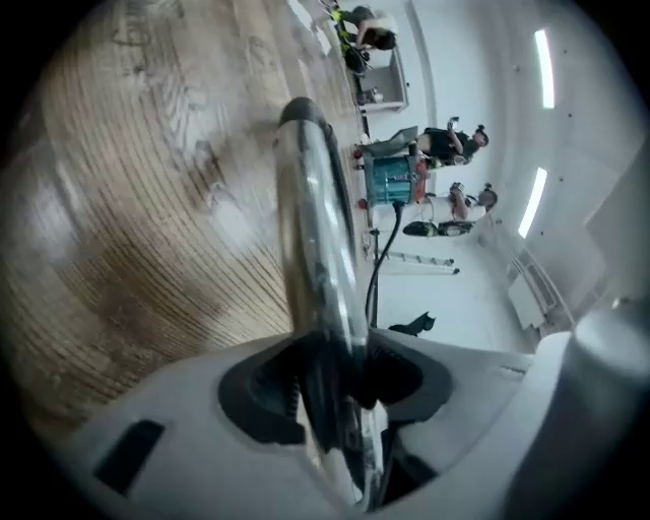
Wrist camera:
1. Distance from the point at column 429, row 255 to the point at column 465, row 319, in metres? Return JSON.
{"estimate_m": 1.77}
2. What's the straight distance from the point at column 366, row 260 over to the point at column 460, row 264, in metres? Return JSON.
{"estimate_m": 3.37}
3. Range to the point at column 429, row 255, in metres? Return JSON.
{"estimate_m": 3.45}
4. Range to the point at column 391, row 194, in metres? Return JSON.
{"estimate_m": 0.86}
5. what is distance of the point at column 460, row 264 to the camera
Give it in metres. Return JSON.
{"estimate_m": 3.00}
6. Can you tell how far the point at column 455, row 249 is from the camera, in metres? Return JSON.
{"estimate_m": 3.38}
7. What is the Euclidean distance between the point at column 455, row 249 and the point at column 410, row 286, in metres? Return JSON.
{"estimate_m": 1.85}
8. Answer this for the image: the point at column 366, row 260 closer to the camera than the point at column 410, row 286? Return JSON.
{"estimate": true}
